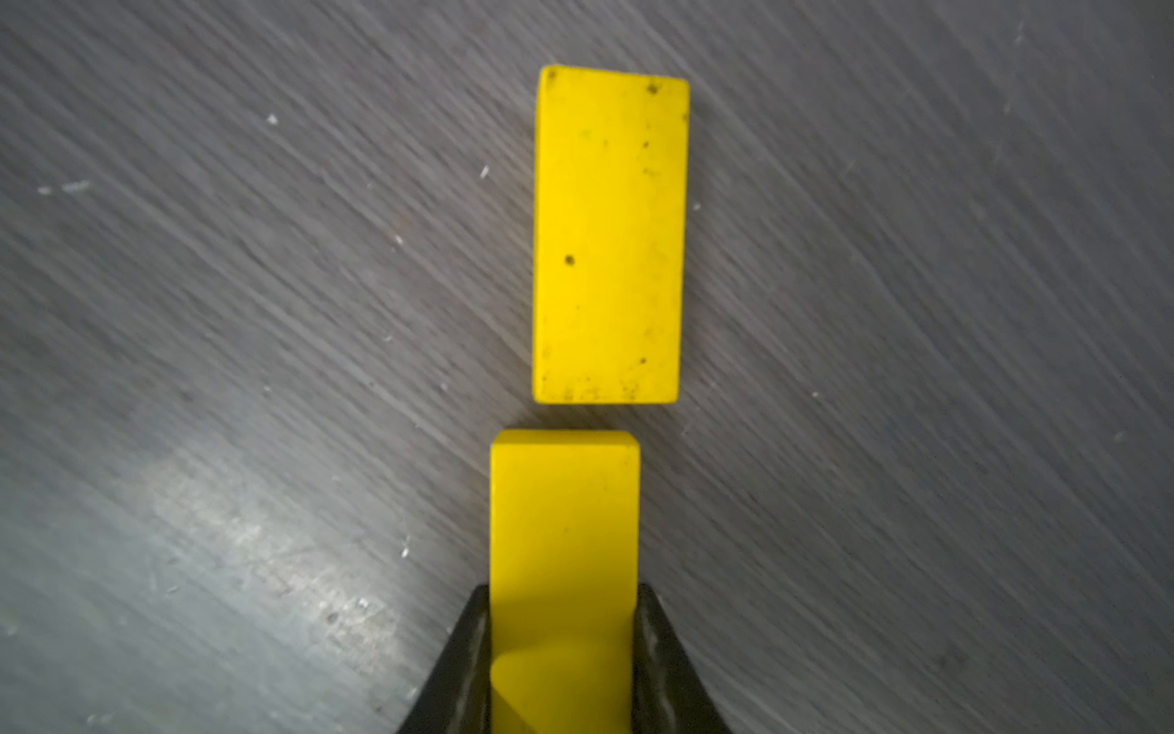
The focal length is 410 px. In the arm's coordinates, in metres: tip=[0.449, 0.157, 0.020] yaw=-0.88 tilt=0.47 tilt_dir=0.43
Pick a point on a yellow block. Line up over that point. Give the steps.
Yellow block: at (564, 509)
Spot straight below the gripper: (571, 604)
Error right in the picture ≈ -0.004 m
Error up in the picture ≈ 0.025 m
Picture right, in the arm's axes = (cos(yaw), sin(yaw)) = (cos(-0.88), sin(-0.88)) = (0.637, -0.771)
Picture up, in the arm's axes = (-sin(yaw), cos(yaw)) = (0.771, 0.637)
Move = error right × picture right + error up × picture up = -0.004 × (0.637, -0.771) + 0.025 × (0.771, 0.637) = (0.017, 0.019) m
New position = tip + move = (0.449, 0.157) + (0.017, 0.019) = (0.466, 0.176) m
Length of the move = √(0.017² + 0.019²) = 0.025 m
Lined up before moving (within 0.02 m)? 0.025 ≥ 0.02, so no
